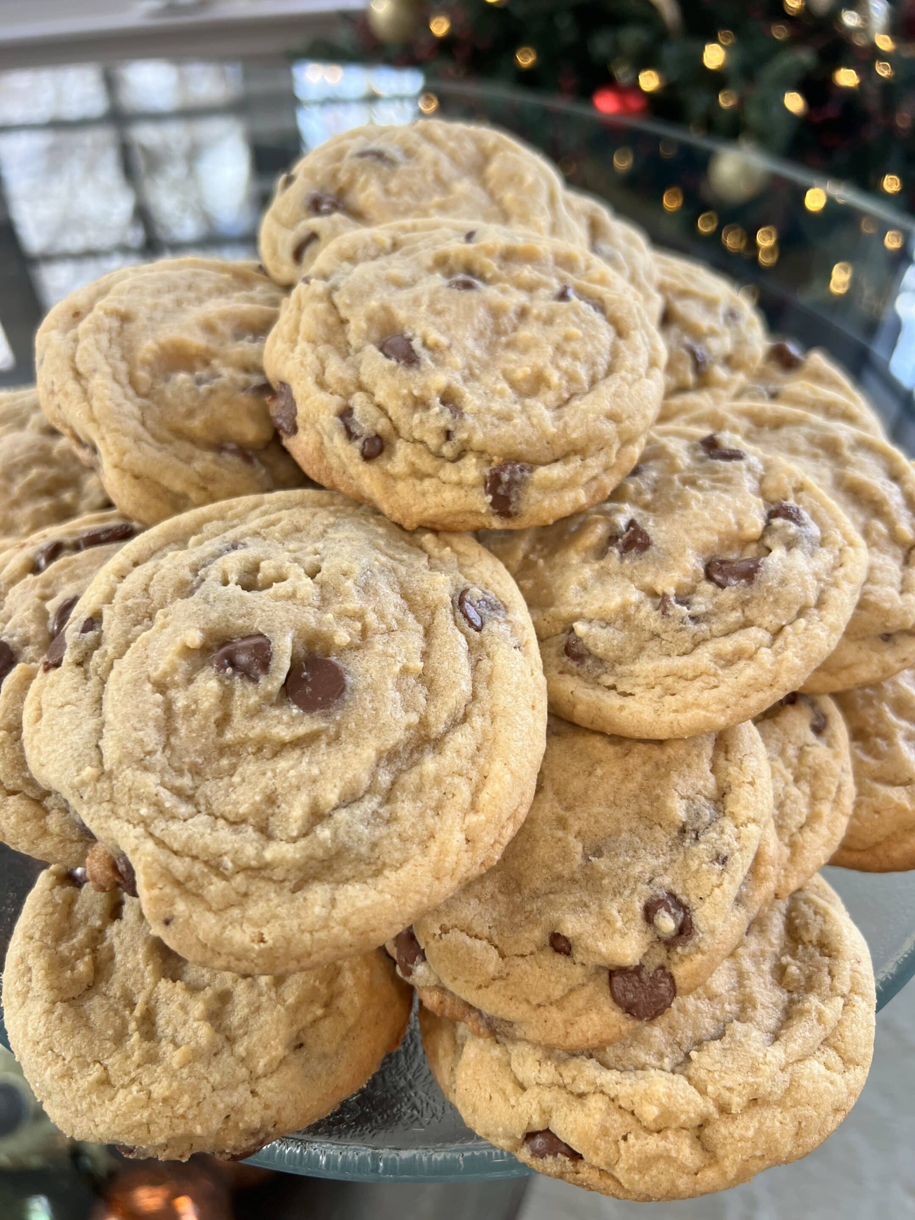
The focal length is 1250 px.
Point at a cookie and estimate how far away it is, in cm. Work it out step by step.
Pixel: (292, 725)
Edge pixels: (32, 765), (541, 688)
Size in pixels = sqrt((541 - 32)**2 + (765 - 688)**2) = 515 px
True size ~ 7.8 cm
Distance = focal length * true size / size in pixels = 1250 * 7.8 / 515 = 18.9 cm
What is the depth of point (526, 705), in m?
0.196
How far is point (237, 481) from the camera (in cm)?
23.3
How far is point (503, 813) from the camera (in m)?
0.188
